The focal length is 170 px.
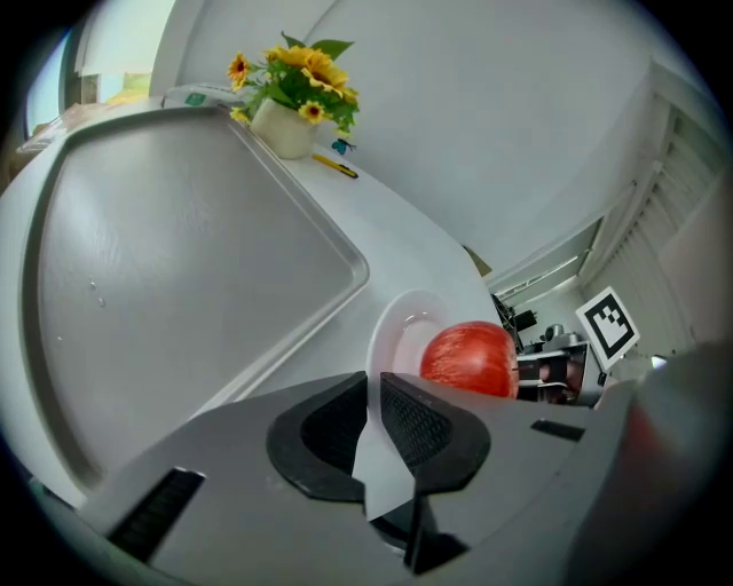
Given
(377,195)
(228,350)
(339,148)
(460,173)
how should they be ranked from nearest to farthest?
1. (228,350)
2. (339,148)
3. (377,195)
4. (460,173)

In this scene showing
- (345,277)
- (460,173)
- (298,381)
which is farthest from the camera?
(460,173)

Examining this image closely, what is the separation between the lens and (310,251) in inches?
6.28

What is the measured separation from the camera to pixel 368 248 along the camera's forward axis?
0.24m

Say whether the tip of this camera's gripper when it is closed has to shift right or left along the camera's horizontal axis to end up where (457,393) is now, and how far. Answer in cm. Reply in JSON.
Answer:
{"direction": "right", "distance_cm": 3.6}

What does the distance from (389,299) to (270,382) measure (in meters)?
0.16

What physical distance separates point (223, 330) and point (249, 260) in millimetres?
58

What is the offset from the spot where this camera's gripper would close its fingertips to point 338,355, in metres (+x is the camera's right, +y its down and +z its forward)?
(-0.034, 0.001, 0.029)

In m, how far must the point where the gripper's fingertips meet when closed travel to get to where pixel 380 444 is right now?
0.08

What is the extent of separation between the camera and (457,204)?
66.5 centimetres

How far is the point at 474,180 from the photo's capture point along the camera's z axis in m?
0.56

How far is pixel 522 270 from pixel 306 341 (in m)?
1.98

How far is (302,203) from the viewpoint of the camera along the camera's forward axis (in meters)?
0.17

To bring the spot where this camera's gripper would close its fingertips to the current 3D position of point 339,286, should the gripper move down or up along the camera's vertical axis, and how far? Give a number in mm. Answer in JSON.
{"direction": "up", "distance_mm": 58}

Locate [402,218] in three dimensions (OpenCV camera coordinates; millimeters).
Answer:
(78, -172, 384)

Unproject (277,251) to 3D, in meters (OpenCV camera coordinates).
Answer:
(-0.080, -0.035, 0.139)

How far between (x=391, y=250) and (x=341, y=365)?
0.20 m

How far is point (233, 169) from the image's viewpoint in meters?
0.14

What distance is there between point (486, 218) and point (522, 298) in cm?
397.5

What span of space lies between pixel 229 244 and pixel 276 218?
0.06 m

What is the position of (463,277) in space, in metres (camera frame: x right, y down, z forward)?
(0.272, -0.040, 0.465)

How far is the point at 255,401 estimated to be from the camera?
62mm

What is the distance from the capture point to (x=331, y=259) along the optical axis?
169 millimetres

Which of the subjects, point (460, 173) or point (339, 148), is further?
point (460, 173)

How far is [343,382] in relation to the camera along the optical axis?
0.296 feet

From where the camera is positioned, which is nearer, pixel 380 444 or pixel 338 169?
pixel 380 444

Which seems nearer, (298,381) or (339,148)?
(298,381)
